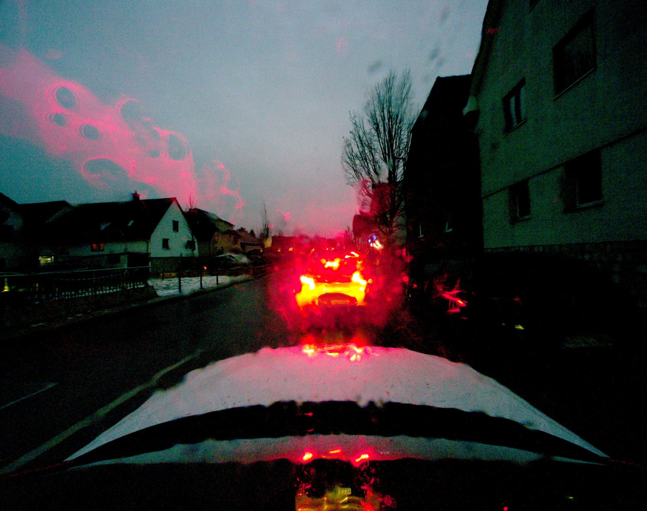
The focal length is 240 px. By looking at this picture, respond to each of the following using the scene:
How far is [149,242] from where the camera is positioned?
27457 millimetres

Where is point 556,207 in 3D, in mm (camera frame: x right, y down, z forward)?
(5753, -1149, 6099)

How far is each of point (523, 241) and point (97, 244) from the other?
3870cm

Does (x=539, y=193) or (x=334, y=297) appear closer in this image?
(x=334, y=297)

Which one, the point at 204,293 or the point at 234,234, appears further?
the point at 234,234

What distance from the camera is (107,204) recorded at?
105ft

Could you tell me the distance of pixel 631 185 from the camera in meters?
4.51

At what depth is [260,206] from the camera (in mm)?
24809

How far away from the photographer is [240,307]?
713 cm

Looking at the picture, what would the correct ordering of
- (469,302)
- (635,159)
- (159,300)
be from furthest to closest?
(159,300) > (635,159) > (469,302)

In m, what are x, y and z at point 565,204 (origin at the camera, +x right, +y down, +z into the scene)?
(5.81, -1.20, 5.92)

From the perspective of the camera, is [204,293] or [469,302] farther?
[204,293]

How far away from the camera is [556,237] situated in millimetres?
6136

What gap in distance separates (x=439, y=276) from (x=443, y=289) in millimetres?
427

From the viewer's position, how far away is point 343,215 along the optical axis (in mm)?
5974

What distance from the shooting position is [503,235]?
8.22 m

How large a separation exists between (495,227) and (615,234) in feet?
12.9

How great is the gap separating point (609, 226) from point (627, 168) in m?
1.10

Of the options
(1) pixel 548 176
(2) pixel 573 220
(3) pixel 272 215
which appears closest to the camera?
(2) pixel 573 220

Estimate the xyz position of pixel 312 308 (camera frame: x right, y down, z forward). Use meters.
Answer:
(-0.38, 1.32, 5.96)

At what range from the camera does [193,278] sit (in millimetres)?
16757

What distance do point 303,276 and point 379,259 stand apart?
21091mm

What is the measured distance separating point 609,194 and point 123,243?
1456 inches
